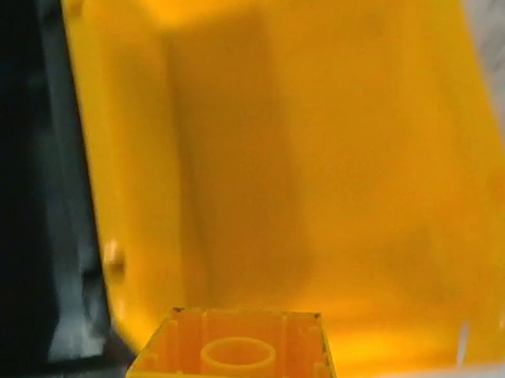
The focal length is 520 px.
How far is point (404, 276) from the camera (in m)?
0.214
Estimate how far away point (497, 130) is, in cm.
13.9
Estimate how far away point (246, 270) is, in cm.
23.0
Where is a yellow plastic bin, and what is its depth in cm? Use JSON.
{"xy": [293, 137], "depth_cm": 22.8}
